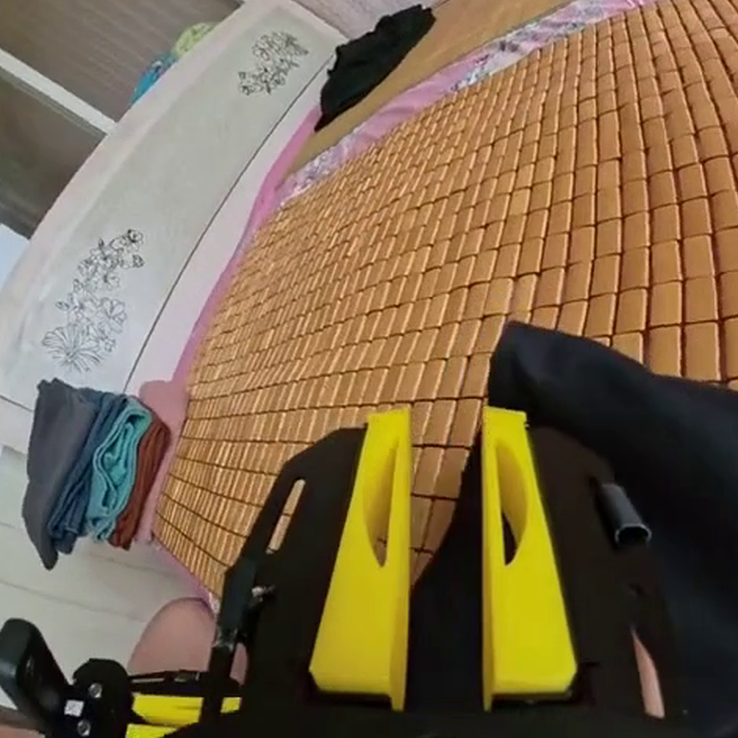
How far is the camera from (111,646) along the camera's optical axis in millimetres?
1081

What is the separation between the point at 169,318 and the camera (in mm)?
1174

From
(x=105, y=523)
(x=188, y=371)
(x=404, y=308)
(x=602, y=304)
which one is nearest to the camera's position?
(x=602, y=304)

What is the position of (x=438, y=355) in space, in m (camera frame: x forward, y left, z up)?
(0.380, -0.060, 0.012)

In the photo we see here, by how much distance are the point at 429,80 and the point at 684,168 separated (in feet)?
2.406

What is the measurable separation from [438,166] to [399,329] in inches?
10.91

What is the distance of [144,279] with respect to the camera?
45.12 inches

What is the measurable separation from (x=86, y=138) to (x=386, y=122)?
3.268ft

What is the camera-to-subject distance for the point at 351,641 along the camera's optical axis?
0.198ft

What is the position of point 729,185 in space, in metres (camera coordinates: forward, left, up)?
(0.234, -0.252, 0.143)

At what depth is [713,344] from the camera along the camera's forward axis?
201 mm

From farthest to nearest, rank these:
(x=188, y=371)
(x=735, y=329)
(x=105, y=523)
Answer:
(x=188, y=371)
(x=105, y=523)
(x=735, y=329)

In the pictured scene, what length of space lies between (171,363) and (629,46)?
120.2 centimetres

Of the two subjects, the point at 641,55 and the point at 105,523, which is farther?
the point at 105,523

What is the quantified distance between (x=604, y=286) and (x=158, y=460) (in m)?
0.806

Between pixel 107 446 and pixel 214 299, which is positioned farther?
pixel 214 299

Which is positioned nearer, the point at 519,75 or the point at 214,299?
the point at 519,75

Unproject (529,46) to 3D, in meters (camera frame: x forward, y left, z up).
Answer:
(0.588, -0.237, 0.540)

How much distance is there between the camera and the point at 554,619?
0.058 meters

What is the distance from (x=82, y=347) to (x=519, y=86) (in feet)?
3.705

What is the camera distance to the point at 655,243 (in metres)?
0.266

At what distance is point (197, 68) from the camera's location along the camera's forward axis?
4.174 feet

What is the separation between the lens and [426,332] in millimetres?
412
